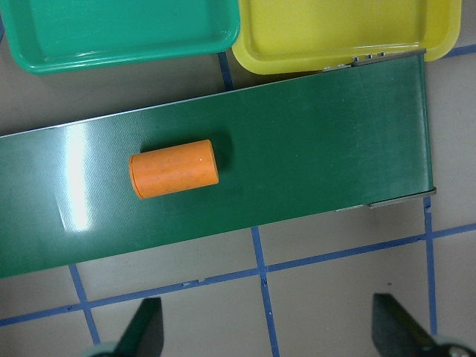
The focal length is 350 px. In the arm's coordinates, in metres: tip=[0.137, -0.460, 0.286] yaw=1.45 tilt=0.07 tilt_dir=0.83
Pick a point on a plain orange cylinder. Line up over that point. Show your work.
Plain orange cylinder: pixel (181, 167)
Where the gripper would land: (239, 201)
Error right in the picture ≈ -0.057 m
Error up in the picture ≈ 0.043 m
Picture right, in the arm's axes = (cos(yaw), sin(yaw)) = (cos(1.45), sin(1.45)) = (0.121, 0.993)
Picture up, in the arm's axes = (-sin(yaw), cos(yaw)) = (-0.993, 0.121)
Move = error right * picture right + error up * picture up = -0.057 * (0.121, 0.993) + 0.043 * (-0.993, 0.121) = (-0.050, -0.051) m
Goal = tip + move = (0.137, -0.460) + (-0.050, -0.051) = (0.087, -0.511) m
Length of the move = sqrt((-0.050)^2 + (-0.051)^2) = 0.071 m
Already lined up (within 0.02 m)? 0.071 >= 0.02, so no
